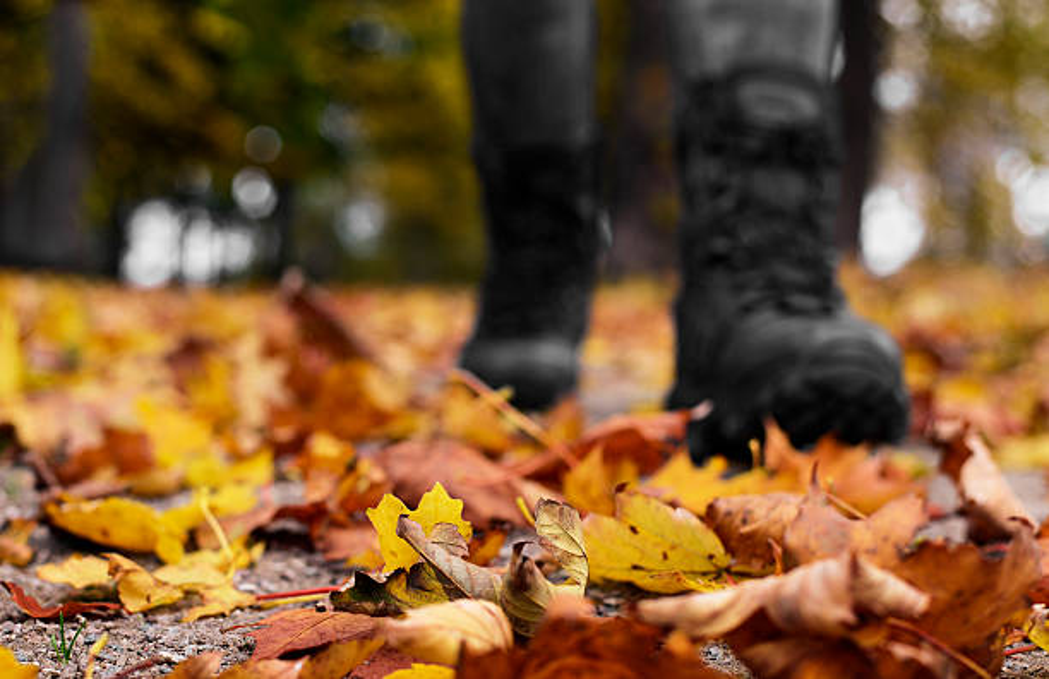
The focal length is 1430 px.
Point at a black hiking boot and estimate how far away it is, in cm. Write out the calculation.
Pixel: (772, 276)
Endpoints: (737, 71), (799, 444)
Size in pixels = √((799 - 737)² + (444 - 71)²) = 378 px
Physical size ≈ 29.0 cm
Depth = focal length × physical size / size in pixels = 1430 × 29.0 / 378 = 109.7 cm
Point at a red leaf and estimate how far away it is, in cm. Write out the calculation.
Pixel: (307, 631)
Endpoints: (247, 633), (377, 623)
Size in pixels = √((377 - 247)² + (633 - 623)²) = 130 px
Physical size ≈ 5.7 cm
Depth = focal length × physical size / size in pixels = 1430 × 5.7 / 130 = 62.7 cm
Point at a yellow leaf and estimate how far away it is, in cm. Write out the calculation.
Pixel: (653, 546)
Endpoints: (583, 530), (727, 563)
Size in pixels = √((727 - 583)² + (563 - 530)²) = 148 px
Physical size ≈ 7.0 cm
Depth = focal length × physical size / size in pixels = 1430 × 7.0 / 148 = 67.6 cm
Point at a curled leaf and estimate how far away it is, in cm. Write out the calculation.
Pixel: (449, 631)
Endpoints: (386, 636), (509, 626)
Size in pixels = √((509 - 386)² + (636 - 626)²) = 123 px
Physical size ≈ 4.8 cm
Depth = focal length × physical size / size in pixels = 1430 × 4.8 / 123 = 55.8 cm
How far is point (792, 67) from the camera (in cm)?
111.0
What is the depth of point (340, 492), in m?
0.843
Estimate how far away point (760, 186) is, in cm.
110.8
